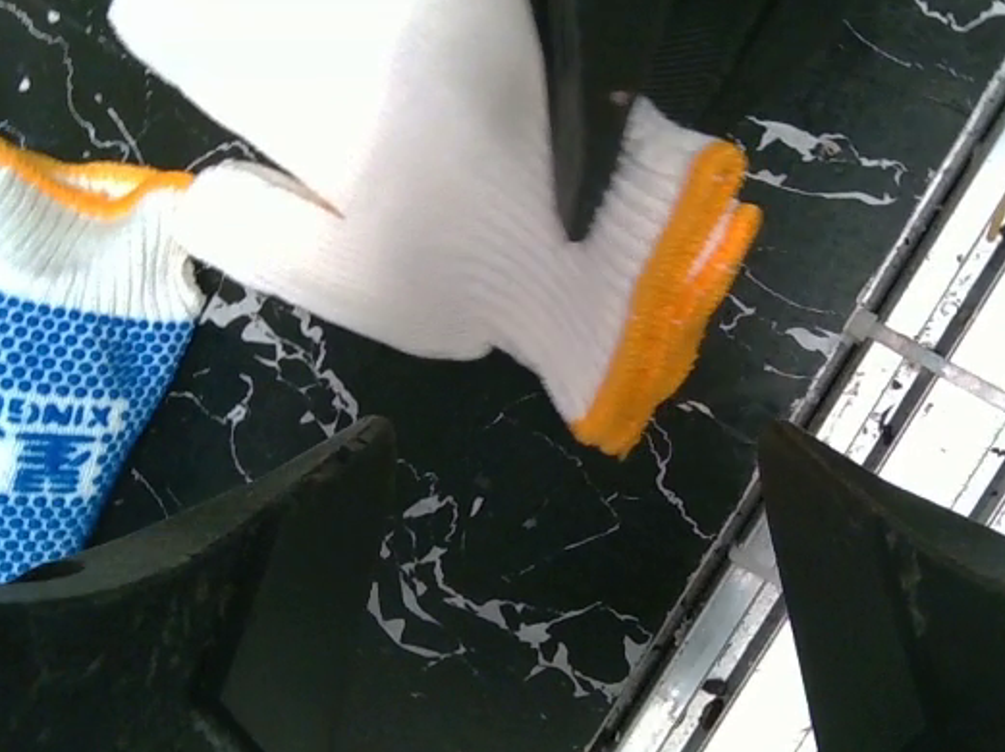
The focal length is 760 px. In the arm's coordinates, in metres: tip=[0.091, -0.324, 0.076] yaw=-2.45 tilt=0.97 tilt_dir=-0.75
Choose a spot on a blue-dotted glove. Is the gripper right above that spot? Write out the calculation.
Blue-dotted glove: at (89, 301)
Going straight down, the gripper lands at: (598, 433)
Offset right in the image ≈ -0.152 m
Offset up in the image ≈ 0.035 m
Image right, in the arm's axes = (cos(yaw), sin(yaw)) = (cos(-2.45), sin(-2.45)) = (-0.770, -0.638)
Image up, in the arm's axes = (-sin(yaw), cos(yaw)) = (0.638, -0.770)
Move = offset right * image right + offset up * image up = -0.152 * (-0.770, -0.638) + 0.035 * (0.638, -0.770) = (0.139, 0.070) m
Goal = tip + move = (0.091, -0.324) + (0.139, 0.070) = (0.230, -0.254) m
Distance to move = sqrt(0.139^2 + 0.070^2) = 0.156 m
Lined up (within 0.02 m)? 0.156 >= 0.02, so no
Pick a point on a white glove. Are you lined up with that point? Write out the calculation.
White glove: at (338, 18)
Going straight down, the gripper lands at: (598, 433)
Offset right in the image ≈ -0.086 m
Offset up in the image ≈ 0.124 m
Image right, in the arm's axes = (cos(yaw), sin(yaw)) = (cos(-2.45), sin(-2.45)) = (-0.770, -0.638)
Image up, in the arm's axes = (-sin(yaw), cos(yaw)) = (0.638, -0.770)
Move = offset right * image right + offset up * image up = -0.086 * (-0.770, -0.638) + 0.124 * (0.638, -0.770) = (0.145, -0.041) m
Goal = tip + move = (0.091, -0.324) + (0.145, -0.041) = (0.236, -0.365) m
Distance to move = sqrt(0.145^2 + (-0.041)^2) = 0.151 m
Lined up (within 0.02 m)? 0.151 >= 0.02, so no
